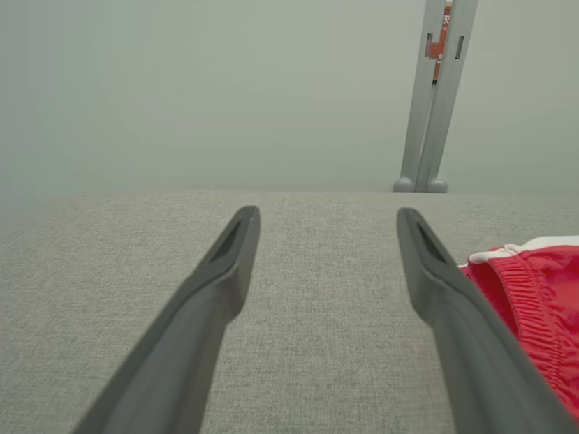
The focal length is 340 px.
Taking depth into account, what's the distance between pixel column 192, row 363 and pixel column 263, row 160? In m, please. ~0.610 m
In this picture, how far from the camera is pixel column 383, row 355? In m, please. ~0.193 m
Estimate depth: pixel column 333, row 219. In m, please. ~0.315 m
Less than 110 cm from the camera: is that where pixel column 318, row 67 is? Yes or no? yes
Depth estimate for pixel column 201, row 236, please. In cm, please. ~29.6 cm
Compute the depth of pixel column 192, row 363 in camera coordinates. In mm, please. ~65 mm
